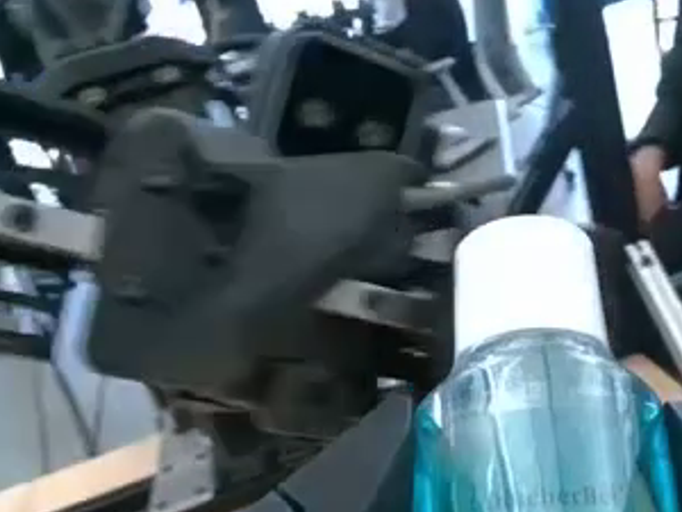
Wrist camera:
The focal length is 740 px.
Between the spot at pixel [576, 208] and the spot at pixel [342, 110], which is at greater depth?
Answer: the spot at pixel [576, 208]
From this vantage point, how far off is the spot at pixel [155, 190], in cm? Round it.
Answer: 16 centimeters
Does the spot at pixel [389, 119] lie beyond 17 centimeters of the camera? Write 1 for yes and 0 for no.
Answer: 1
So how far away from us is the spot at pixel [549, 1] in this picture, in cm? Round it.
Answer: 54 centimeters
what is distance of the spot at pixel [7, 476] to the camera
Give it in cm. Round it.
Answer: 254 centimeters
